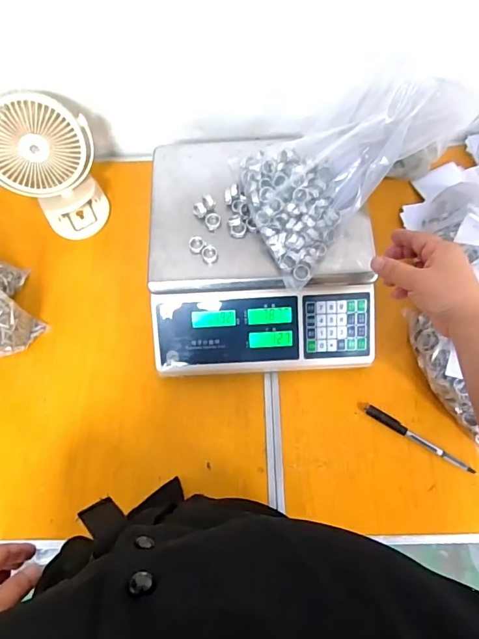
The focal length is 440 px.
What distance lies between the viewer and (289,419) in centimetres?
58.6

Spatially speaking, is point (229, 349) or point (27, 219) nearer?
point (229, 349)

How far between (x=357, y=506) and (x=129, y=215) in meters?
0.543

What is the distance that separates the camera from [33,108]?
0.580 meters

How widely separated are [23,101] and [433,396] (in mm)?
666

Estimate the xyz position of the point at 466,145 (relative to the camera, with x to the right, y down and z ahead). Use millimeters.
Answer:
(363, -279, 699)

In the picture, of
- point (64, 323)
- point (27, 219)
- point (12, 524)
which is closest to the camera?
point (12, 524)

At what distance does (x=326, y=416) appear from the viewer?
0.586m

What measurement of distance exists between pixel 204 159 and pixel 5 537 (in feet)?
1.818

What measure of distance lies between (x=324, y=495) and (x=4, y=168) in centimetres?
62.0

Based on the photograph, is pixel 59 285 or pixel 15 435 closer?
pixel 15 435

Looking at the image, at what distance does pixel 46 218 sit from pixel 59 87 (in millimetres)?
220

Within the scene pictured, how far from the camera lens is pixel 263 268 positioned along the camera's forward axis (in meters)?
0.555

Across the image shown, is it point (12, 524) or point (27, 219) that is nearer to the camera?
point (12, 524)

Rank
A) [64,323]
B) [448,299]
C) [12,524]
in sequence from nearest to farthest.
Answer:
1. [448,299]
2. [12,524]
3. [64,323]

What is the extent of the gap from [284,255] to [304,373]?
0.178 metres

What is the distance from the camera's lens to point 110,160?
29.81 inches

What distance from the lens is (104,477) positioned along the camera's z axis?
0.568 m

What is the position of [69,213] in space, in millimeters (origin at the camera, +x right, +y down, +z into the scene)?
(-271, -169, 699)

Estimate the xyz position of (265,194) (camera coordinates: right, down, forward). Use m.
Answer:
(0.033, -0.156, 0.547)

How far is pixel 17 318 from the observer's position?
602mm

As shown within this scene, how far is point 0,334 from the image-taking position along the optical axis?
58.8cm

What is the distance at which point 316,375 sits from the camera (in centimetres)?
60.8
